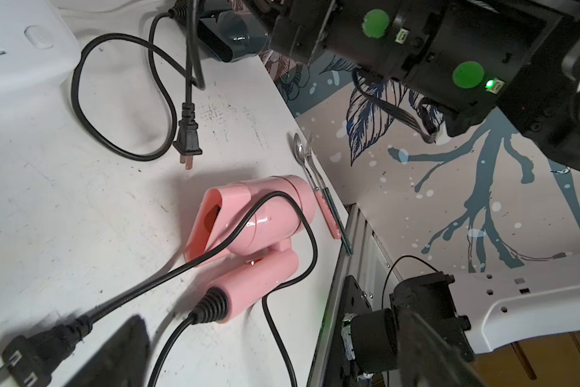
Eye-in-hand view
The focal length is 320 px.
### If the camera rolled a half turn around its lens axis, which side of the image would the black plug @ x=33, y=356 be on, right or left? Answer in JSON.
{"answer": "right"}

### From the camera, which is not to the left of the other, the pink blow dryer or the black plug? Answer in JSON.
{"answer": "the pink blow dryer"}

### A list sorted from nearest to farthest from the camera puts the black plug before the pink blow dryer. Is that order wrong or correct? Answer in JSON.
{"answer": "correct"}

